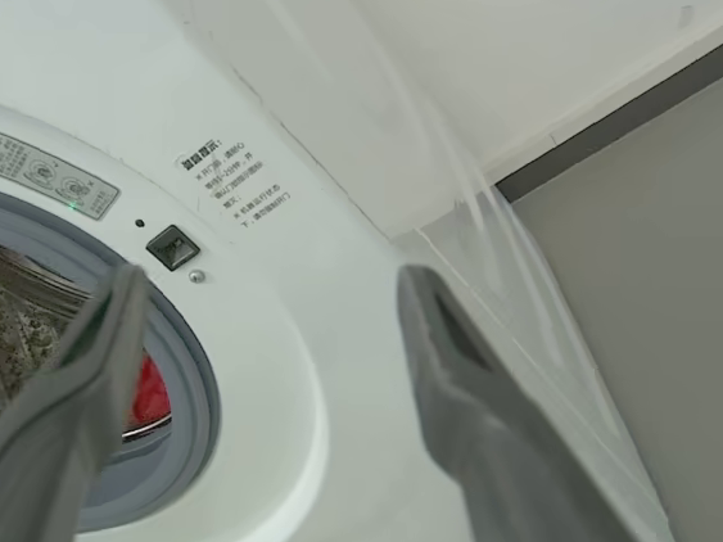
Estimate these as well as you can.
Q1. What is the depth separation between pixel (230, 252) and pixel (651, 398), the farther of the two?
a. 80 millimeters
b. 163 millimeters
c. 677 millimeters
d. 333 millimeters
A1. d

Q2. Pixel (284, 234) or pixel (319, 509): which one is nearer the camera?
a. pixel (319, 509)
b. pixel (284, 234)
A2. b

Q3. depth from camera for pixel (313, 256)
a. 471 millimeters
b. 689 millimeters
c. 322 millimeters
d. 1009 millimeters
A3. c

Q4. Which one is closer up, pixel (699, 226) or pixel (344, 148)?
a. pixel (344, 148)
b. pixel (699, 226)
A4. a

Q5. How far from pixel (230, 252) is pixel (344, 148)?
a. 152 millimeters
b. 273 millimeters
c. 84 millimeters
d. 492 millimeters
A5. c

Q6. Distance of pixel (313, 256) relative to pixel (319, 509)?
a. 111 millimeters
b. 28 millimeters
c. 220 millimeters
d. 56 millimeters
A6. c

